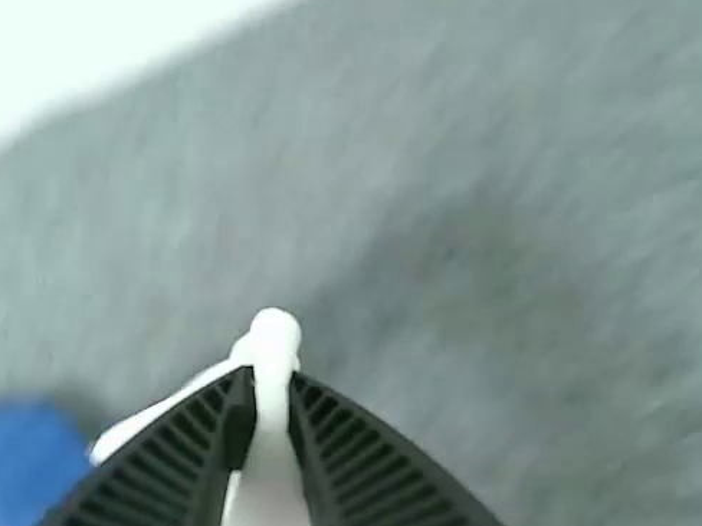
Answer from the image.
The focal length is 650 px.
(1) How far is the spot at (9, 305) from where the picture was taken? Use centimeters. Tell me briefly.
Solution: About 38.0 cm.
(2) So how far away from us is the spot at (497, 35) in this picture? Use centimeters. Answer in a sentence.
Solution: The spot at (497, 35) sits about 38.6 cm away.
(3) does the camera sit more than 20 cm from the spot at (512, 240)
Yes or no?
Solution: yes
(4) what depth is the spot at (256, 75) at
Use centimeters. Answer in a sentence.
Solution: I'd estimate 40.7 cm.
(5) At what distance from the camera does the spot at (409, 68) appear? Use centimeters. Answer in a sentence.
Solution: I'd say 38.9 cm.
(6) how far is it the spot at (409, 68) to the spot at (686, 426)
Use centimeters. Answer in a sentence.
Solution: I'd say 23.7 cm.
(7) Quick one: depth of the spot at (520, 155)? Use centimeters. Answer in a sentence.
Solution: The camera is 35.7 cm from the spot at (520, 155).
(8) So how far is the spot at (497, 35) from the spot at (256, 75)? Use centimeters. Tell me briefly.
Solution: approx 14.5 cm
